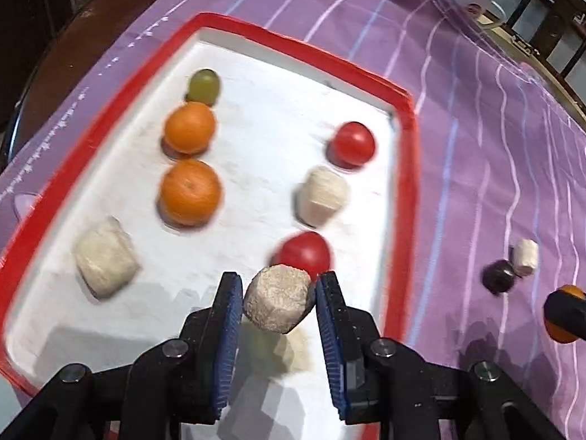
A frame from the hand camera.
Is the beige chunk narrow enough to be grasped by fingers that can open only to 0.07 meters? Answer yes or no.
Yes.
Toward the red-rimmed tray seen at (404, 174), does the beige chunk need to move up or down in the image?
Up.
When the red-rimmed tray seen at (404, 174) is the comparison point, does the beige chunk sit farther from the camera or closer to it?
Closer.
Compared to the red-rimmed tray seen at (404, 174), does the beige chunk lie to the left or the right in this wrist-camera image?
Left.
